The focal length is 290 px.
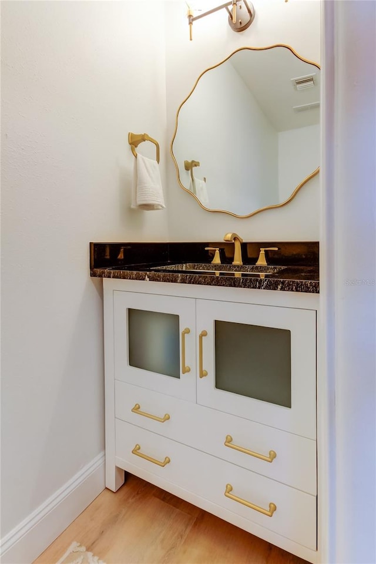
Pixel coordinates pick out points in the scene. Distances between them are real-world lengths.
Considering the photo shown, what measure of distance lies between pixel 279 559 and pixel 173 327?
812 mm

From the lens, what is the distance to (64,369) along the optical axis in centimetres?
107

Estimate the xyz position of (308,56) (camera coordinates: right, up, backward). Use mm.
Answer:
(519, 971, -1265)

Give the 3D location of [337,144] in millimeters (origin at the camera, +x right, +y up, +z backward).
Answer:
(279, 257, -549)

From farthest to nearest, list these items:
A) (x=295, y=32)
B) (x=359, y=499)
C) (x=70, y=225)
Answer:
(x=295, y=32), (x=70, y=225), (x=359, y=499)

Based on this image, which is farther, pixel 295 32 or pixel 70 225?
pixel 295 32

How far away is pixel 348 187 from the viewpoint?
1.78ft

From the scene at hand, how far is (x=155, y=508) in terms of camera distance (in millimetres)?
1141

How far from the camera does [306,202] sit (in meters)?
1.31

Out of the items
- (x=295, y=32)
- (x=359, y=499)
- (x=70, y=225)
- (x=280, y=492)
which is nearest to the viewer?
(x=359, y=499)

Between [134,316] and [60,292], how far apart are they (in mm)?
282

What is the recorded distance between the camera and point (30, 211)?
942 mm

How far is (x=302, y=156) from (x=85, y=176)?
0.93 meters

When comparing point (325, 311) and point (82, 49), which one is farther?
point (82, 49)

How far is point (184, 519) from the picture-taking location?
43.1 inches

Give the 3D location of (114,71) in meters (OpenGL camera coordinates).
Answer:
(-0.32, 0.92, -1.29)

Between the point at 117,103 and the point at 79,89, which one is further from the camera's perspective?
the point at 117,103

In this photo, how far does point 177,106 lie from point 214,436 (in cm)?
163

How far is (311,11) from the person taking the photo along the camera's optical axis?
49.2 inches

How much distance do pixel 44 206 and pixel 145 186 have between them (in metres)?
0.48

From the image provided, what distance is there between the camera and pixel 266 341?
0.88 metres

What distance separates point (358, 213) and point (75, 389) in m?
1.08

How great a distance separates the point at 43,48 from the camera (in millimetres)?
970
